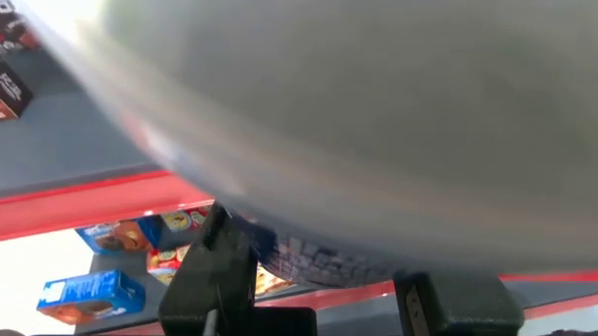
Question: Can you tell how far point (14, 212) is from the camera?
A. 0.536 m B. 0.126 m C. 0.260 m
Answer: C

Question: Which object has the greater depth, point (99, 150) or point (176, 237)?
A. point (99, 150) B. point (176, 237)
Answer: B

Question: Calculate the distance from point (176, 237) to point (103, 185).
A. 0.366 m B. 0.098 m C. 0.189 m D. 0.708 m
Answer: A

